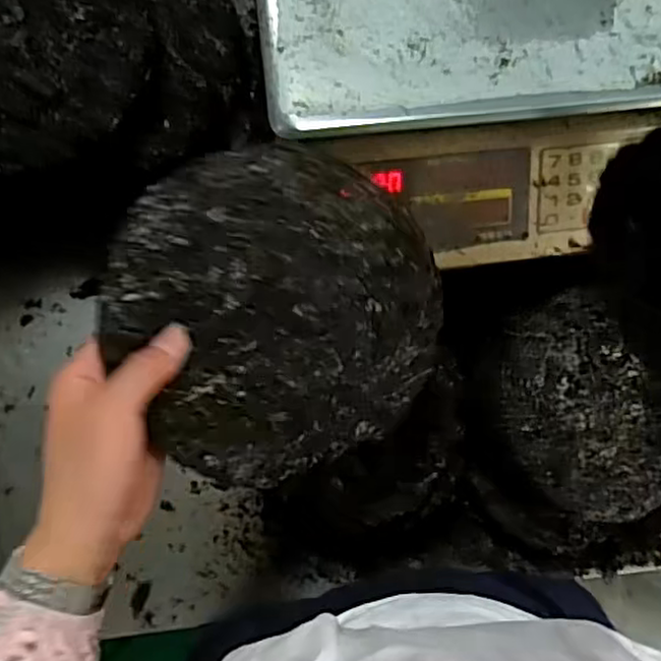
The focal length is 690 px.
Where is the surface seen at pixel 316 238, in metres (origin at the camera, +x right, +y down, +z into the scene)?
(-0.007, -0.057, 0.428)

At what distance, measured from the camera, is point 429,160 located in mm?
531

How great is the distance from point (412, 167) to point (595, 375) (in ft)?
0.800

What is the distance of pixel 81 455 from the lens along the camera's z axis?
1.200ft

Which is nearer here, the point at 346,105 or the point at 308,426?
the point at 308,426

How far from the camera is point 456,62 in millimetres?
499

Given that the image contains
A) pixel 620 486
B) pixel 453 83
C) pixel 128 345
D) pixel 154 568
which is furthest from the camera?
pixel 154 568

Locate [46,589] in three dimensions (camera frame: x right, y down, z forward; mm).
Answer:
(-142, 131, 369)

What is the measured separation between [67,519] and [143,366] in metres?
0.086

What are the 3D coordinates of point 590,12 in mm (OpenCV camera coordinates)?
(196, -239, 495)

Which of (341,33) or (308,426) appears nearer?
(308,426)

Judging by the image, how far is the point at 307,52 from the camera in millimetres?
506

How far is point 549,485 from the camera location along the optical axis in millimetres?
563

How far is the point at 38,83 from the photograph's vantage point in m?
0.569

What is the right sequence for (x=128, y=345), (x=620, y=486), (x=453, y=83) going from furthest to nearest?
1. (x=620, y=486)
2. (x=453, y=83)
3. (x=128, y=345)

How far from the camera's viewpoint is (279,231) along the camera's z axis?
423 millimetres

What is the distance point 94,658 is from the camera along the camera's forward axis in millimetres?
381

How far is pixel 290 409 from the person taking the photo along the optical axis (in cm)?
43.2

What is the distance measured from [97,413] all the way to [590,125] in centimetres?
40.9

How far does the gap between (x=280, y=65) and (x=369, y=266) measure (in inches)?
7.05

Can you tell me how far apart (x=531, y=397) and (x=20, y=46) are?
503 mm

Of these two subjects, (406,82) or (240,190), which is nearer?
(240,190)

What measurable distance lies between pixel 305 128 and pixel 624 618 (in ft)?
3.410
